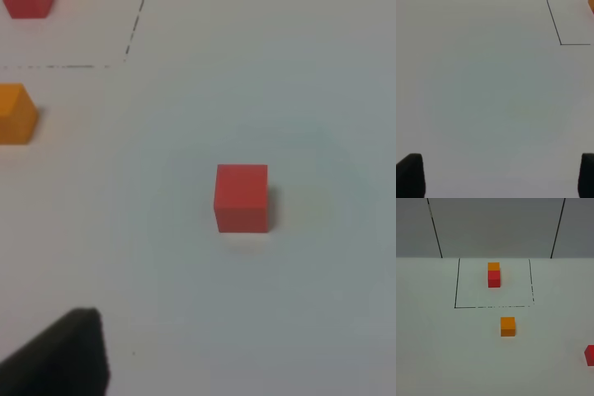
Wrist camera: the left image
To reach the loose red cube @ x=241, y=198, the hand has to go left.
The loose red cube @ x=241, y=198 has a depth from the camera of 34 cm.
